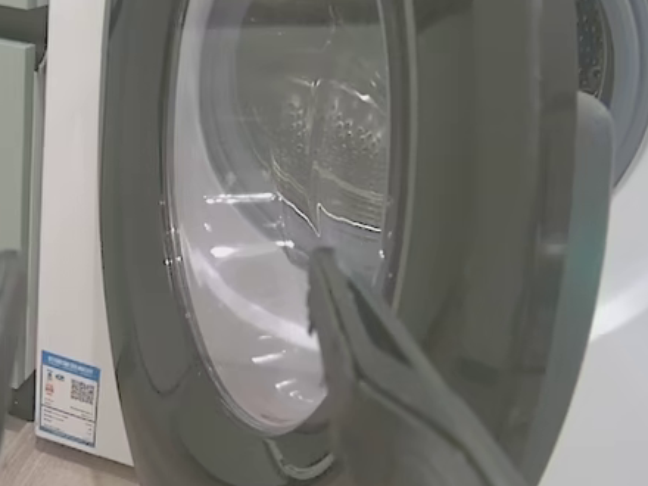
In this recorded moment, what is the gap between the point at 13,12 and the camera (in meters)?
0.565

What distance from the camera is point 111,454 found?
772 mm

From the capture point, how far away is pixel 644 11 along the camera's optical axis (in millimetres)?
520

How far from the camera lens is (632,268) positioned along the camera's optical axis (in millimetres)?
605

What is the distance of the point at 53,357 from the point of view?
2.365 ft

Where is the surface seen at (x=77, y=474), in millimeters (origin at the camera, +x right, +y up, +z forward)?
(-267, -254, 782)

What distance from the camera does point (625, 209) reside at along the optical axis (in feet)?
1.924

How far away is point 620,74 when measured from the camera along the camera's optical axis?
1.774 feet

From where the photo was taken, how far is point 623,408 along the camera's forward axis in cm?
64.4

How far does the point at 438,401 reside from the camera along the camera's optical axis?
0.083 metres

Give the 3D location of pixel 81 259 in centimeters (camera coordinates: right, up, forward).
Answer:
(-22.6, -1.7, 66.2)
